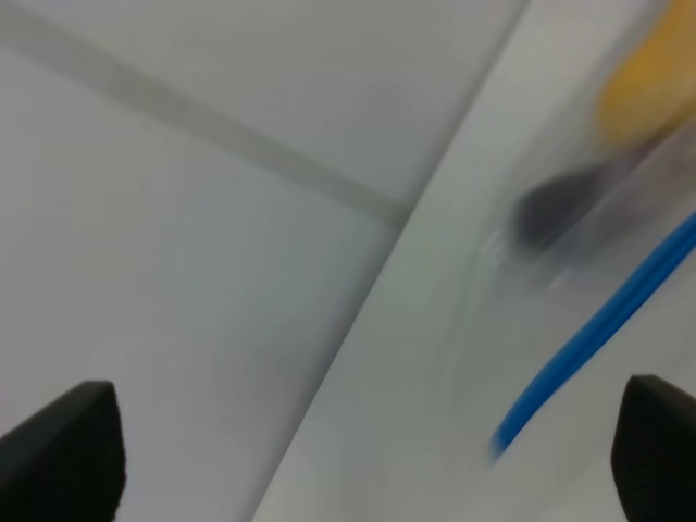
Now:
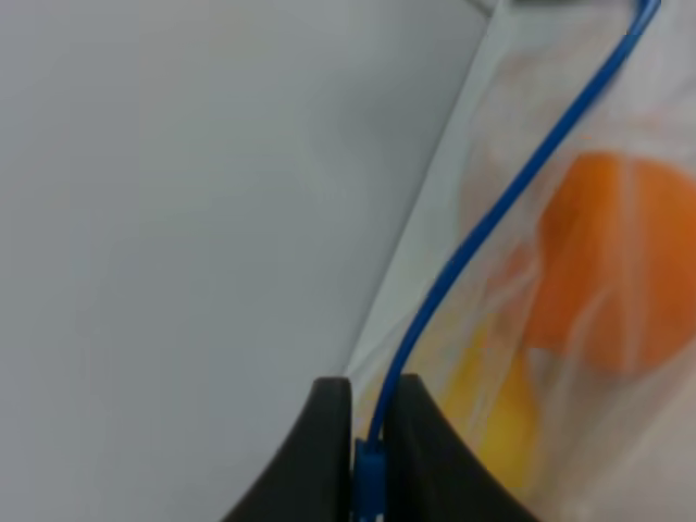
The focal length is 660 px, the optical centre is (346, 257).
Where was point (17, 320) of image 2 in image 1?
out of view
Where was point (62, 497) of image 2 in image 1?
[316, 120]
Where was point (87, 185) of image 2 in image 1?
out of view
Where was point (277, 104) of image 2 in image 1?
out of view
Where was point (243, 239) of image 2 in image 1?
out of view
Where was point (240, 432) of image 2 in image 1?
[427, 89]
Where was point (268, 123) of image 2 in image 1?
out of view
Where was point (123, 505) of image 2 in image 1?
[354, 131]
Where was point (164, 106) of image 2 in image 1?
out of view
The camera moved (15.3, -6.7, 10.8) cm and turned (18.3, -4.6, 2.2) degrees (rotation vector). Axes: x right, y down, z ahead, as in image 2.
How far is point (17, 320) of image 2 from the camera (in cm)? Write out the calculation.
In image 1: out of view, so can't triangulate
Depth ~ 32.1 cm
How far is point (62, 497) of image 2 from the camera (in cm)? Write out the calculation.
In image 1: (316, 120)
Lens distortion: small
Corrected for the turn = (316, 120) rotated by (-18.3, 4.6, -2.2) degrees = (368, 333)
Shift in x = 368 - 62 = 306 px
Pixels from centre = 368 - 346 = 22 px
Depth = (focal length * move right - pixels from centre * move ahead) / shift = (660 * 15.3 - 22 * 10.8) / 306 = (10098 - 237.6) / 306 = 9860.4 / 306 = 32.2 cm
